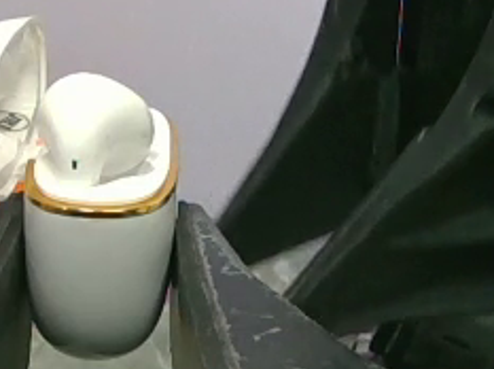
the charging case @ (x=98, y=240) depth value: 4 in
